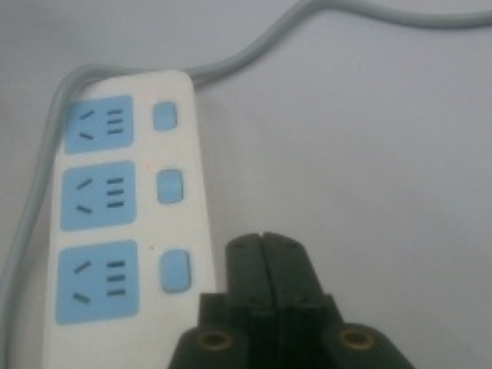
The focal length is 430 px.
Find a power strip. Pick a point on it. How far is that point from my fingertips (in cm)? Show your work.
Where the fingertips would meet: pixel (256, 264), depth ≈ 11.2 cm
Power strip: pixel (130, 270), depth ≈ 18.1 cm
Ahead = object depth - fingertip depth = 18.1 - 11.2 = 6.9 cm
Right of the fingertips ≈ -4.7 cm
Down from the fingertips ≈ 0.6 cm
Total distance = sqrt(ahead^2 + right^2 + down^2) = sqrt(6.9^2 + (-4.7)^2 + 0.6^2) = 8.4 cm
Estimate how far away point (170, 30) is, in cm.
28.6
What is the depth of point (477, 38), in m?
0.267
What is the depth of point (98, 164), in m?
0.206
